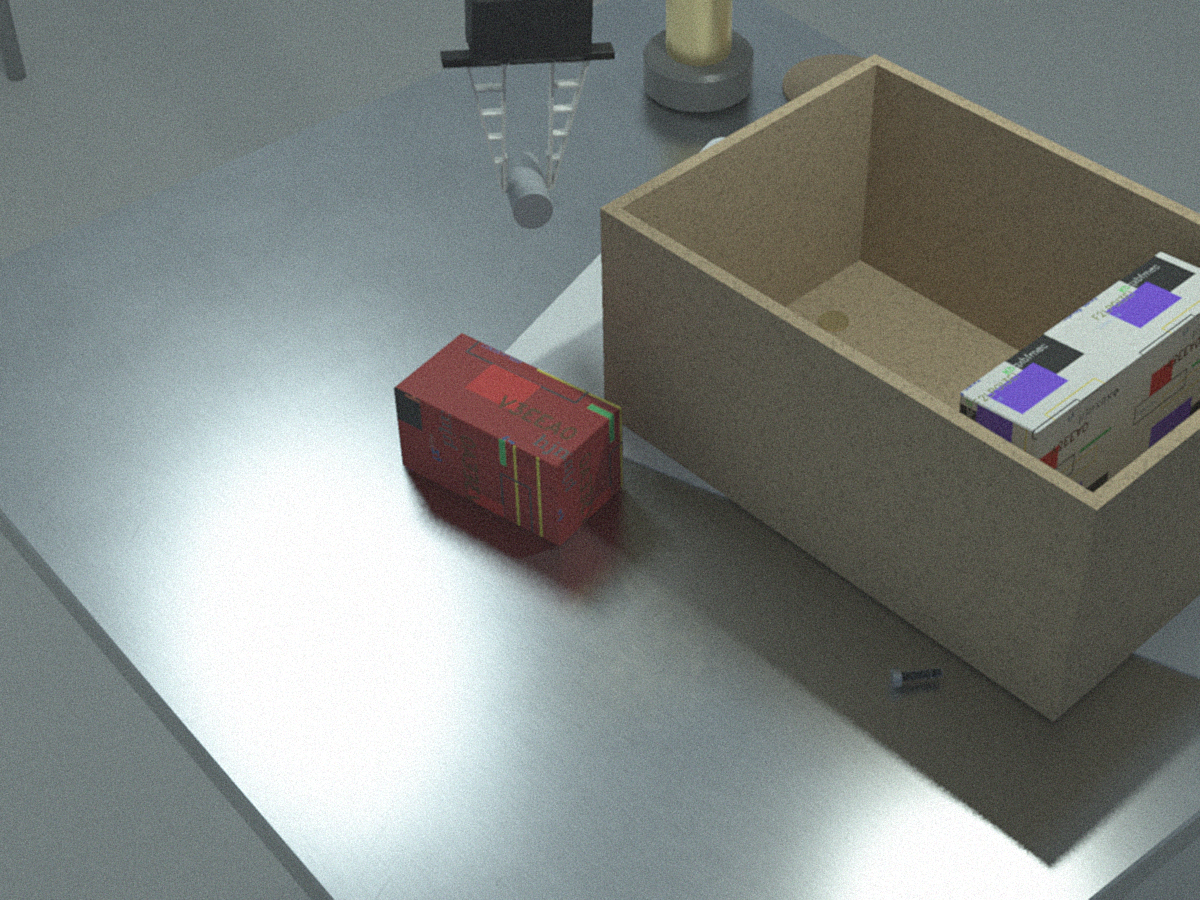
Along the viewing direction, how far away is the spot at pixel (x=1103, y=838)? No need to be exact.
4 ft

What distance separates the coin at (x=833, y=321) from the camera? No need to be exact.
5 ft

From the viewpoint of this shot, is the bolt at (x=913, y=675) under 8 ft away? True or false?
True

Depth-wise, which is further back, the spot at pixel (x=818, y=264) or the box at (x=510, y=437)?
The spot at pixel (x=818, y=264)

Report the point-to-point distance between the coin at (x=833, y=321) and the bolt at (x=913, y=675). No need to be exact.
1 ft

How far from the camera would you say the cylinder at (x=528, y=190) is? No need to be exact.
4 ft

